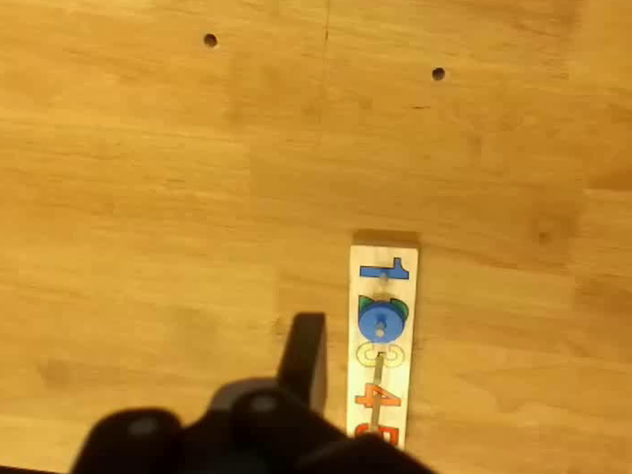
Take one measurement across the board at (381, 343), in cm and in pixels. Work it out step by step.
Real size ~ 5.4 cm
Opposite edges: (348, 341), (412, 345)
Size in pixels = sqrt((412 - 348)**2 + (345 - 341)**2) = 64 px
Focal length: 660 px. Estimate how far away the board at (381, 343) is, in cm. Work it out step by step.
Depth = focal length * real size / size in pixels = 660 * 5.4 / 64 = 55.7 cm
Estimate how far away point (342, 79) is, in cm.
46.6
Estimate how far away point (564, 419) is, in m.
0.596
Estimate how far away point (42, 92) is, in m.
0.486
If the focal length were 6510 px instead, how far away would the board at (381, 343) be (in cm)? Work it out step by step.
Depth = focal length * real size / size in pixels = 6510 * 5.4 / 64 = 549.3 cm
